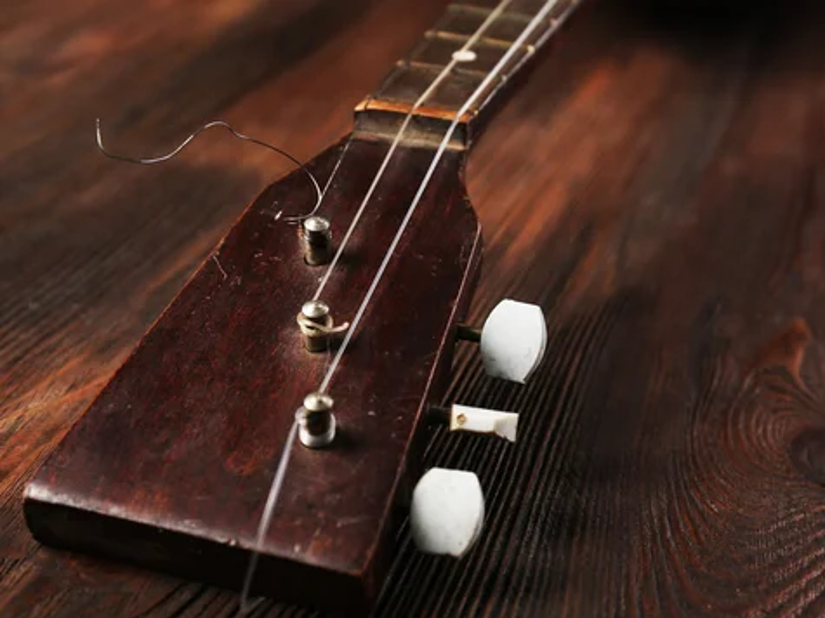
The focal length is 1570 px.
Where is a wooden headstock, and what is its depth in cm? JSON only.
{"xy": [256, 384], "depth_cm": 36.2}
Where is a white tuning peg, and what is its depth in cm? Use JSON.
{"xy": [447, 511], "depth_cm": 34.5}
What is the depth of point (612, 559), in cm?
36.7
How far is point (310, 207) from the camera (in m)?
0.41
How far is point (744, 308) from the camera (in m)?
0.46
